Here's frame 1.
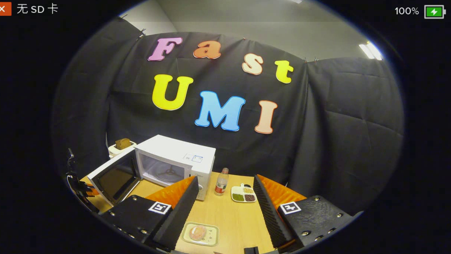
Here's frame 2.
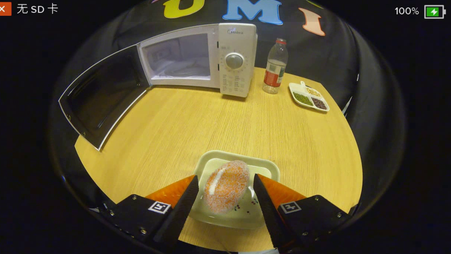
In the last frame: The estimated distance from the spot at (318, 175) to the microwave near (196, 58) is sixty-two centimetres.
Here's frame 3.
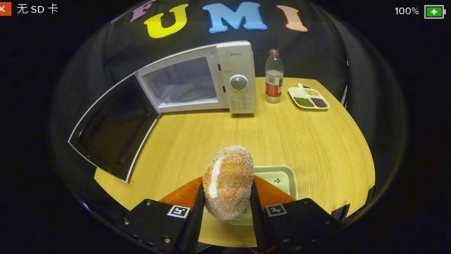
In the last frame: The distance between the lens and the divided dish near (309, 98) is thirty-eight centimetres.
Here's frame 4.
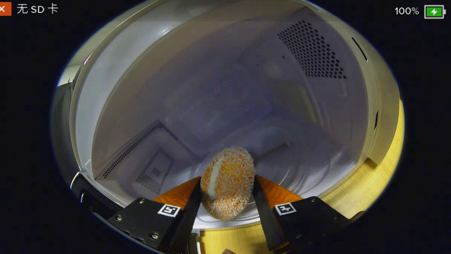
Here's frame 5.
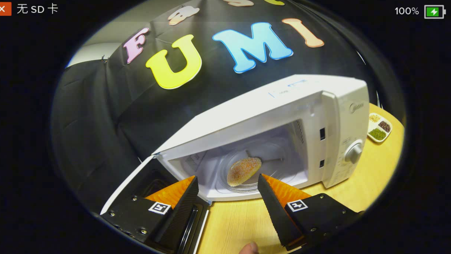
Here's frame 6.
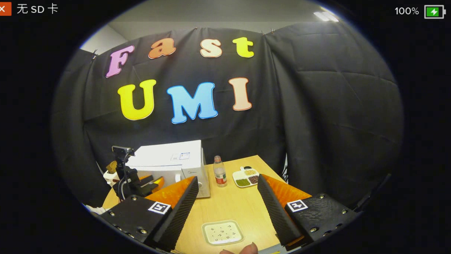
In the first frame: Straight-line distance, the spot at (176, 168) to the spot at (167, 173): nine centimetres.
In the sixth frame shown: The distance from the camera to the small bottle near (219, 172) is fifty-five centimetres.
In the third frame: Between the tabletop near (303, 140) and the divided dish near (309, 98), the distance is twenty-four centimetres.
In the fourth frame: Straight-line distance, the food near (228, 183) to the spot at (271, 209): five centimetres.
